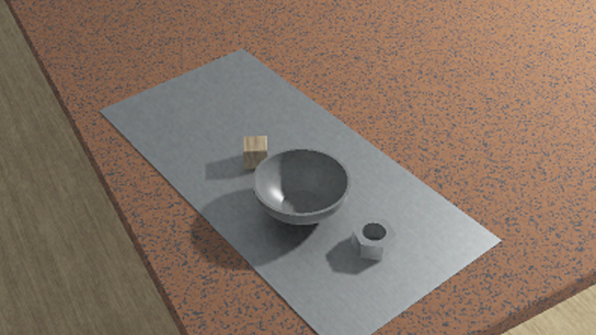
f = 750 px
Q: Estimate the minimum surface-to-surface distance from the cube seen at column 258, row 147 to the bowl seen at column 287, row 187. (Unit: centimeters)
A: 2 cm
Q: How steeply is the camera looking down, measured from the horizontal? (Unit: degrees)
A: 43 deg
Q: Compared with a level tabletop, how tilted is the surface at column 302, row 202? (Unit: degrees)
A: 0 deg
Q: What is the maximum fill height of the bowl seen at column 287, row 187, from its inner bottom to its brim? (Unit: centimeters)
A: 4 cm
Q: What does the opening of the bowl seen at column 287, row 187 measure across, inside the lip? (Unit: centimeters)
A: 10 cm
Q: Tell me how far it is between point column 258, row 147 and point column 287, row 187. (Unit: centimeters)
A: 6 cm
